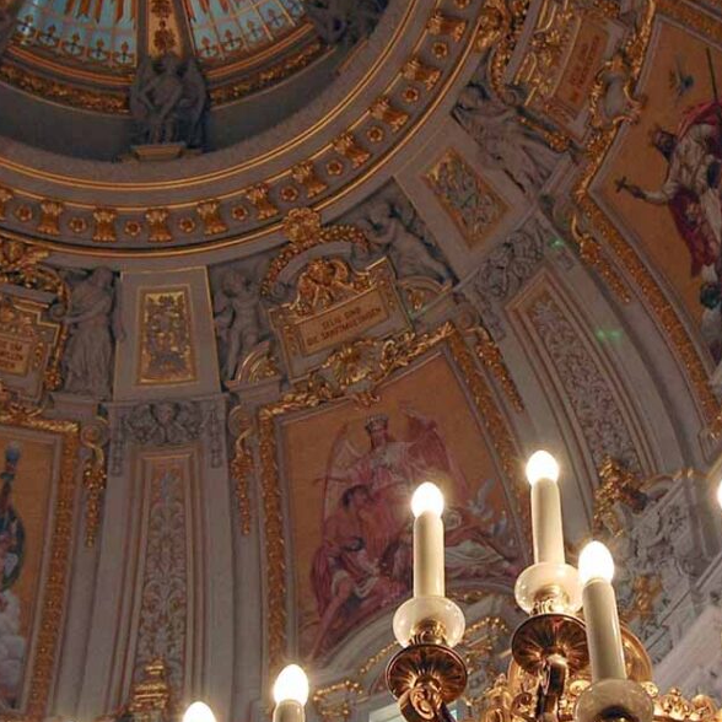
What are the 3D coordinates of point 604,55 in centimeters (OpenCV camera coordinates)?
(189, -237, 1318)

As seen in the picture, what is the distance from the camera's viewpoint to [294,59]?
1565cm

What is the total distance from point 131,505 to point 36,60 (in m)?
4.34

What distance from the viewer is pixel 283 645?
1389 centimetres

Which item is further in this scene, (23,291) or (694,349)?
(23,291)

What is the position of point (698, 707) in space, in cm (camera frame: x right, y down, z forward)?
(109, 112, 542)

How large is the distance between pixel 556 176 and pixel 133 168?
3.95 m

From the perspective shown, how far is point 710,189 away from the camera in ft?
41.2

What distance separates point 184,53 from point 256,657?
5823mm

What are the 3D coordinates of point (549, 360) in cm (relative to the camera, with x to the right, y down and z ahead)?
(153, 0, 1370)

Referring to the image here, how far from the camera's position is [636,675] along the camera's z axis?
5.82m

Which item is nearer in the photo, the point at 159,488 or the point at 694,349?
the point at 694,349

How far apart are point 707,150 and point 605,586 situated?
8215 millimetres

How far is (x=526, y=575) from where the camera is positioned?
5474mm

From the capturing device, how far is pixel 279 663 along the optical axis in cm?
1372

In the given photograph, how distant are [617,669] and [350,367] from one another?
33.6 ft

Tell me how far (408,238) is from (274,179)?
1.36 meters

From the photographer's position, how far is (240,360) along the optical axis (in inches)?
594

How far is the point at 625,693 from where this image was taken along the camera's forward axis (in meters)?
4.37

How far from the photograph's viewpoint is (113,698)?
13.6 m
